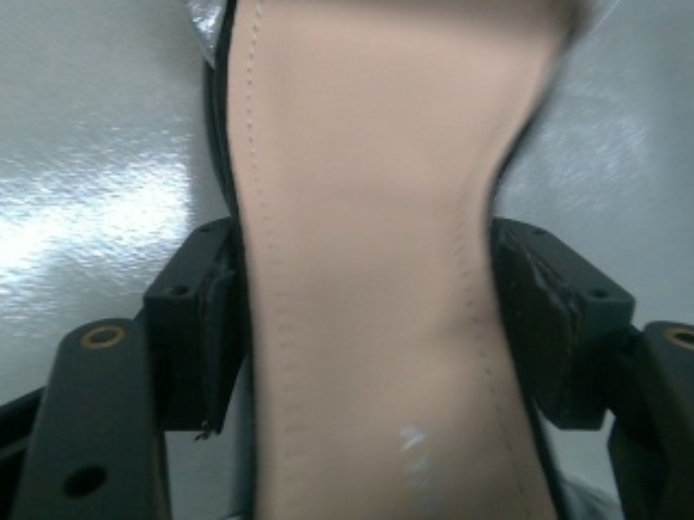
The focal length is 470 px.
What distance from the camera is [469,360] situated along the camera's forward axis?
10.4 centimetres

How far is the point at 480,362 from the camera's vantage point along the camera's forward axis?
104 millimetres

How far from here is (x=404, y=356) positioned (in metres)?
0.104

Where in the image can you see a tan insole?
(367,269)

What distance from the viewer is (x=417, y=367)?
103mm

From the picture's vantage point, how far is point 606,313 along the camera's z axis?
0.075 m

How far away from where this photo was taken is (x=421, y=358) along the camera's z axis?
104 mm

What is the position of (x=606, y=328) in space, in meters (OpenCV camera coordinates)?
(0.042, 0.011, 0.076)

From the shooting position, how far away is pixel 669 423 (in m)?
0.061

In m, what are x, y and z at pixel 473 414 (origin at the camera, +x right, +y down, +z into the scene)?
(0.027, 0.033, 0.101)

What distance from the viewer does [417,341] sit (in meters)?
0.105
